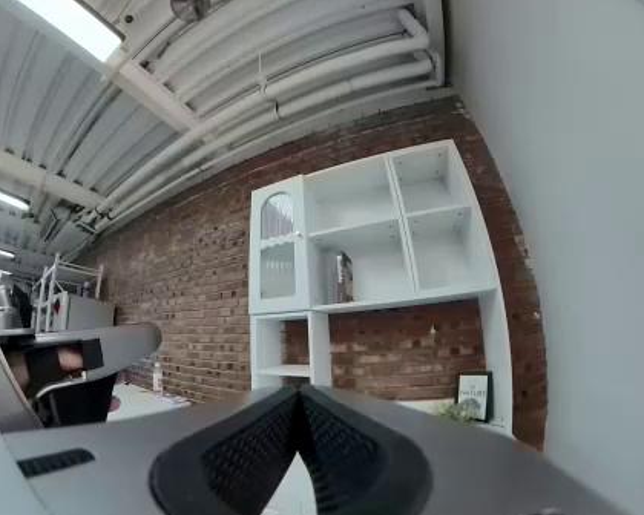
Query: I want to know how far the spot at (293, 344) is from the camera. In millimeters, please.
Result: 1200
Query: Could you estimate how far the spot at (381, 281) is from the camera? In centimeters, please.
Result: 108.8
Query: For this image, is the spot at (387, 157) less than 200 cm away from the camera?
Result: yes
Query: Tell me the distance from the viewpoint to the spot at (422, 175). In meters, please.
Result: 1.093
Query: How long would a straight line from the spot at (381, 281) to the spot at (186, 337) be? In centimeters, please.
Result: 143.3
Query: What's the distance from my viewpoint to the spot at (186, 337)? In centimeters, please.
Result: 148.6
